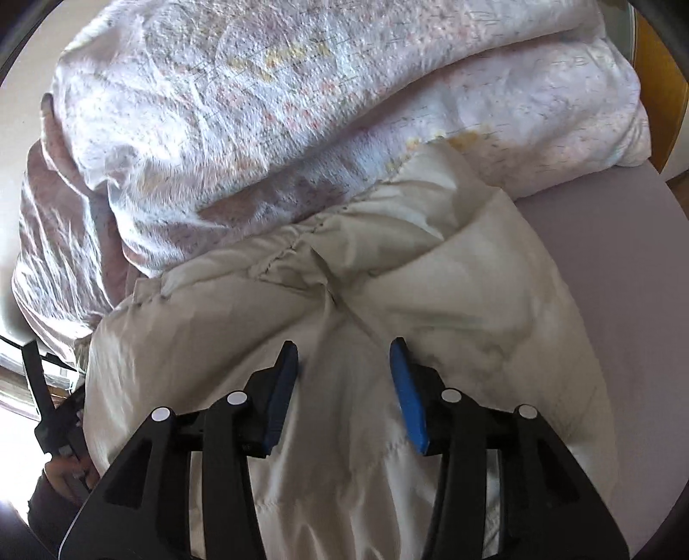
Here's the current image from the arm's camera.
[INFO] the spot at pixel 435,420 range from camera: 0.07 m.
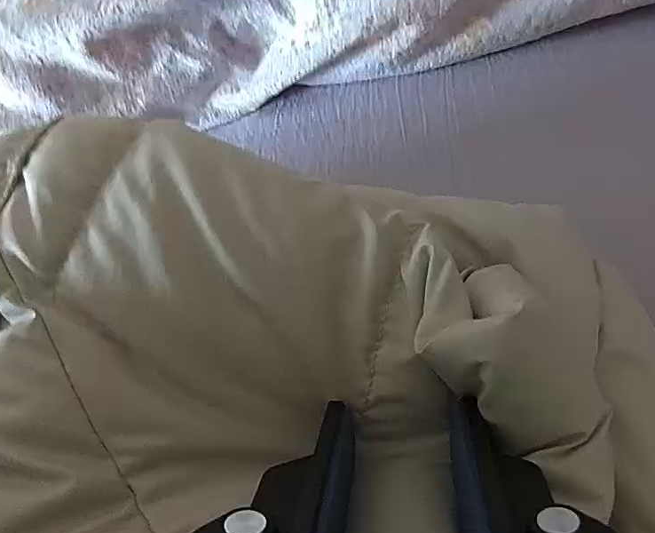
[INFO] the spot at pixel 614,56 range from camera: 0.22 m.
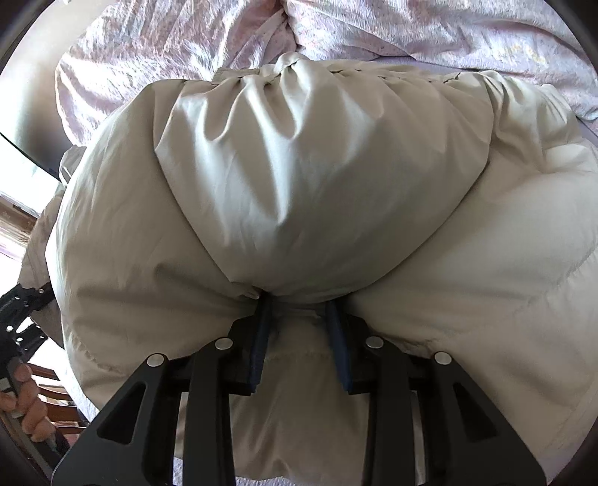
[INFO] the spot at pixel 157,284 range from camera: 0.08 m.
